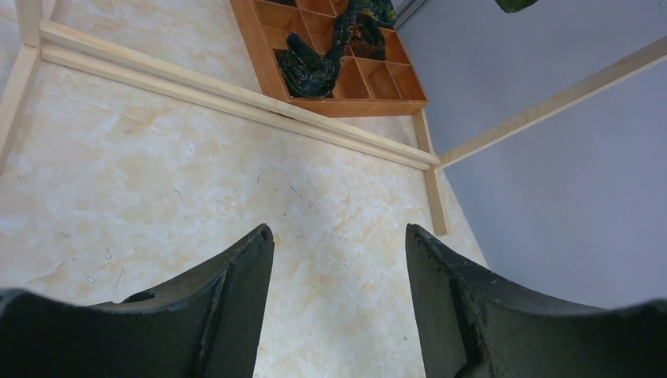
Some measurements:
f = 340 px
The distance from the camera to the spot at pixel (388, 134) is 64.6 cm.
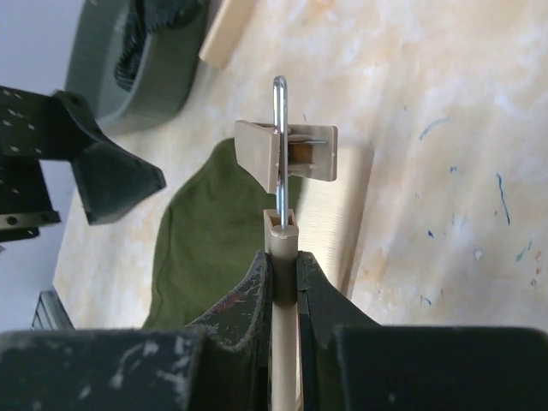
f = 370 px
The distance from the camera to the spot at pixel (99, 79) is 66.0 cm.
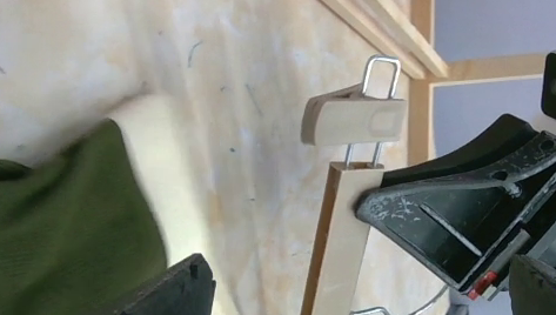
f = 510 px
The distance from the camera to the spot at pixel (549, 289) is 10.6 cm.
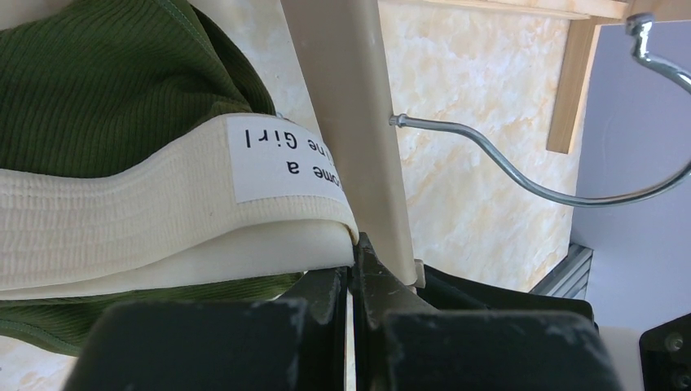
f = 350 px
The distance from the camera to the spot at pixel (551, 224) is 45.7 cm.
